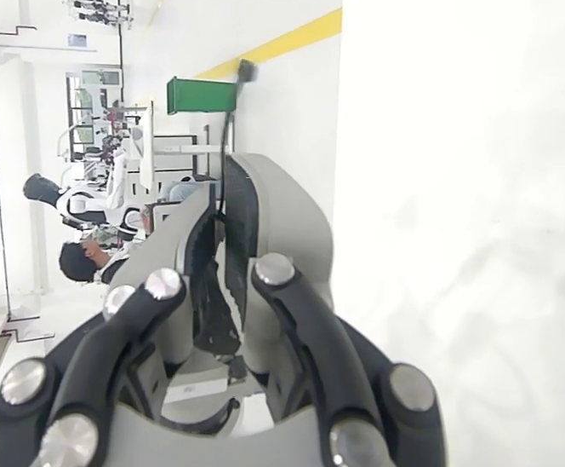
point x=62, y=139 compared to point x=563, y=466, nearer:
Point x=563, y=466.
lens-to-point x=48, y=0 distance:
5.244 m.
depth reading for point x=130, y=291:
0.088 m.
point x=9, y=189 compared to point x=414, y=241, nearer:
Point x=414, y=241.
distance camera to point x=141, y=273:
0.093 m.
